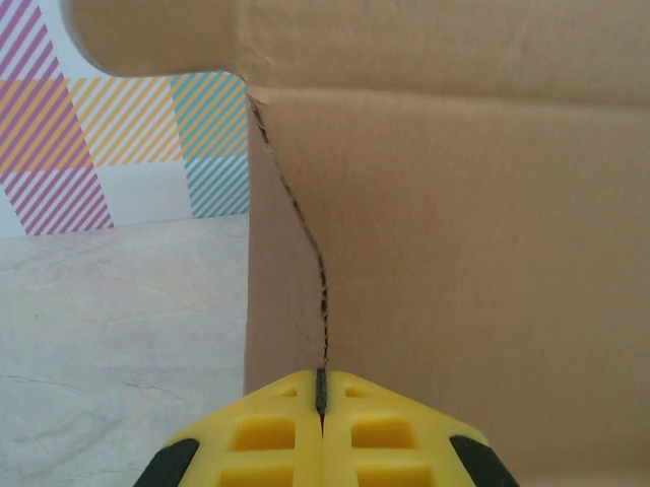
Looking at pixel (102,379) and the cardboard at pixel (456,233), the one further back is pixel (102,379).
The z-distance from the camera to pixel (531,300) is 16 cm.
distance from pixel (129,164) to the cardboard at pixel (456,233) is roughly 37 cm
The camera is separated from pixel (60,168) by 39 cm.
